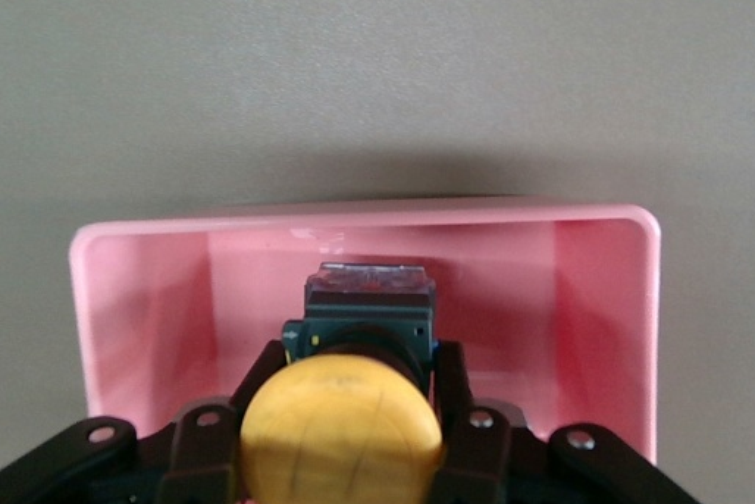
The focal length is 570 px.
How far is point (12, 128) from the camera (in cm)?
21.1
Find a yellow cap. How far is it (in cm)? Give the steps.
Location: (338, 432)
Endpoints: (241, 437), (439, 437)
Size in pixels = 439 − 241 = 198 px
Physical size ≈ 3.8 cm
Depth = focal length × physical size / size in pixels = 570 × 3.8 / 198 = 10.9 cm
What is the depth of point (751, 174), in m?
0.210
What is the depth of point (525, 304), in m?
0.213
